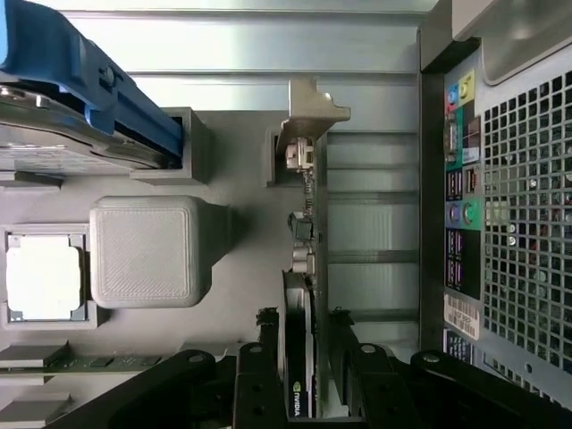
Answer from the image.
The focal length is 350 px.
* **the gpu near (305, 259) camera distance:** 6 in
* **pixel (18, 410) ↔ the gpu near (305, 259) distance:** 8 in
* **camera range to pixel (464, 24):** 7 in
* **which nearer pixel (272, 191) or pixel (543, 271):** Pixel (543, 271)
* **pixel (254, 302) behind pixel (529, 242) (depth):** 3 in
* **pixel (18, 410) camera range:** 8 in
